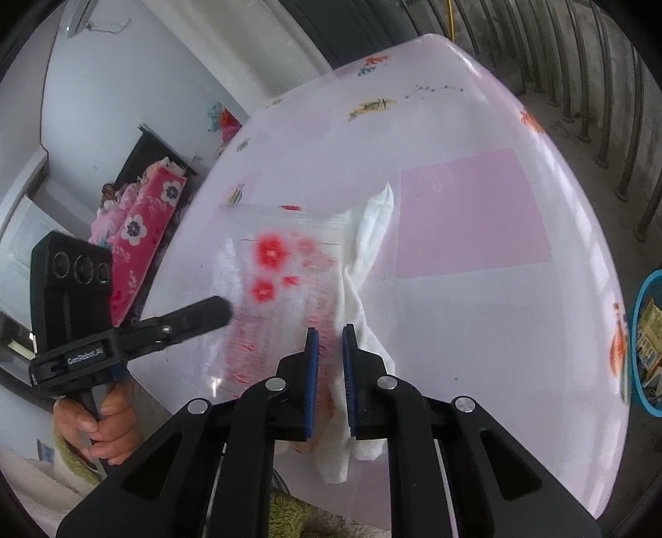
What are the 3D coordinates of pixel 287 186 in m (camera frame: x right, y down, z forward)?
(-0.044, -0.090, 0.254)

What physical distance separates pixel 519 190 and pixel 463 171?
42 mm

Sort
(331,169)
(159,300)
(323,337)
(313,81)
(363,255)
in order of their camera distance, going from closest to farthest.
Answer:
1. (323,337)
2. (363,255)
3. (331,169)
4. (159,300)
5. (313,81)

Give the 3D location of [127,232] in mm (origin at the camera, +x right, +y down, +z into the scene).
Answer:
(-1620, -317, 1546)

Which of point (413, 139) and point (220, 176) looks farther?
point (220, 176)

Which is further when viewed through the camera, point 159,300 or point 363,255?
point 159,300

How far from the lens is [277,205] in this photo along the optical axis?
24.3cm

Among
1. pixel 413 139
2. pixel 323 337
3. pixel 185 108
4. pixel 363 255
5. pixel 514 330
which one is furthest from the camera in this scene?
pixel 185 108

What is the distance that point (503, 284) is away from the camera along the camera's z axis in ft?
0.324

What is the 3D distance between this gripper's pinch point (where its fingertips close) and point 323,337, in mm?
7

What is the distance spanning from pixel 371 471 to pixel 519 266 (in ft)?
0.386

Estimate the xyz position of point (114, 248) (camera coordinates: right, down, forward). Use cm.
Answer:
(-168.0, -18.6, 145.4)

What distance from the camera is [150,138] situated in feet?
5.163

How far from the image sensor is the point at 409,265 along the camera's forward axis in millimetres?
133

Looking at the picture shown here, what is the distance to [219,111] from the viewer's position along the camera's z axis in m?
1.170

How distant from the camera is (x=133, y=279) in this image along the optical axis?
1611mm

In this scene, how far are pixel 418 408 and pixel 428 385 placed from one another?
0.042 meters

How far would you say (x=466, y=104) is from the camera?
17.5 cm

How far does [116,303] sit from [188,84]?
174.7 centimetres

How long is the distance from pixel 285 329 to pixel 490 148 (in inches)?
7.15

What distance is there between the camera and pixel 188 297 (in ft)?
0.835

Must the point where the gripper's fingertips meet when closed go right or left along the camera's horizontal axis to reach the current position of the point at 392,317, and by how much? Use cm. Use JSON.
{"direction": "right", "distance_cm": 3.0}

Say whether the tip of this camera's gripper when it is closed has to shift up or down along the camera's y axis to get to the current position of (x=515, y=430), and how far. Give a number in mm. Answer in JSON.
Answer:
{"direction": "down", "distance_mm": 26}

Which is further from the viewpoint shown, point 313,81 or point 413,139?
point 313,81

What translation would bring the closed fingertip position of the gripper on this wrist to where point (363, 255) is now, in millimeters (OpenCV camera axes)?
(18, -46, 17)

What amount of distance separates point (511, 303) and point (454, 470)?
0.077 meters

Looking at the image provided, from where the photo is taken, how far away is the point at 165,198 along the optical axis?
71.98 inches
